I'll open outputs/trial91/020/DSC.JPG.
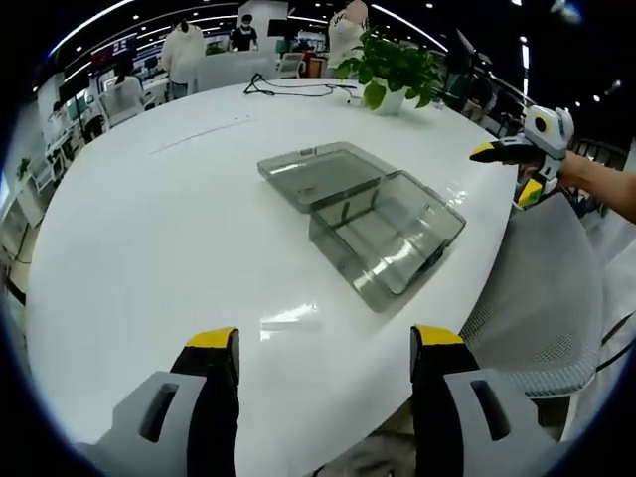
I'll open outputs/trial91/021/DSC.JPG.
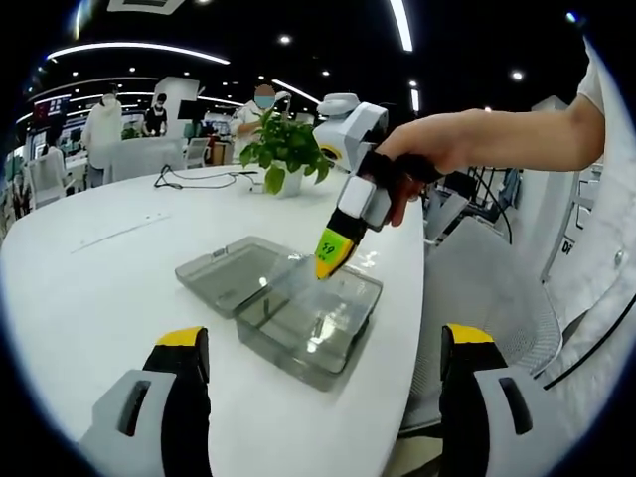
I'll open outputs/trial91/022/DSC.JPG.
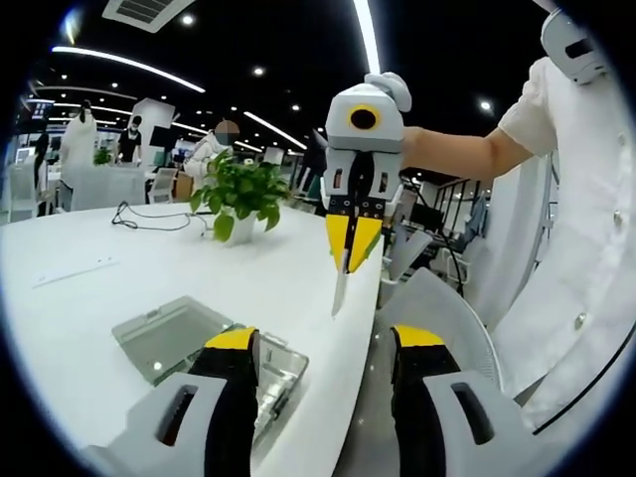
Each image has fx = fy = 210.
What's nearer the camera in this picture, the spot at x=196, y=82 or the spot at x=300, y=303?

spot at x=300, y=303

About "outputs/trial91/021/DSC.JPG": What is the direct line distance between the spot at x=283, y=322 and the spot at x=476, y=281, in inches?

11.7

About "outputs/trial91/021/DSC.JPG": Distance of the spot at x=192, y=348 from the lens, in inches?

2.6

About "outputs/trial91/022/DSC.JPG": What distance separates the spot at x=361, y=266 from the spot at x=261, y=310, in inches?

19.7

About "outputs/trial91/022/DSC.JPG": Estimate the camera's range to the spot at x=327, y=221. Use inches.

7.0

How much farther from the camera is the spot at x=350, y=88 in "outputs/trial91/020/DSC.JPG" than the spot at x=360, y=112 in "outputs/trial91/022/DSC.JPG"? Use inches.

27.1

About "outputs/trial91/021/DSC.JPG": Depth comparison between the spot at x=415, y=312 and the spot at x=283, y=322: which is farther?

spot at x=415, y=312

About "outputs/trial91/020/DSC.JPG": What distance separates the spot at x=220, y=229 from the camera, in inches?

8.6

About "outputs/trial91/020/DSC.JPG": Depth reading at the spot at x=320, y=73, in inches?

132.2

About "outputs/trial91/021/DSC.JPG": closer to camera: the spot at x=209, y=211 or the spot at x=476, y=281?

spot at x=476, y=281

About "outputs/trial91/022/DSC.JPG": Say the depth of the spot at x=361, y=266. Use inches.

31.4

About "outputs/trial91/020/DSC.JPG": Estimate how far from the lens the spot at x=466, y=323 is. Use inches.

7.1

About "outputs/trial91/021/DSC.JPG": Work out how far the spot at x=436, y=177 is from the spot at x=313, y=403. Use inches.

10.2

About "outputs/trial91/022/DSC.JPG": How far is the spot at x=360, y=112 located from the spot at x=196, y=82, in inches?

194.7

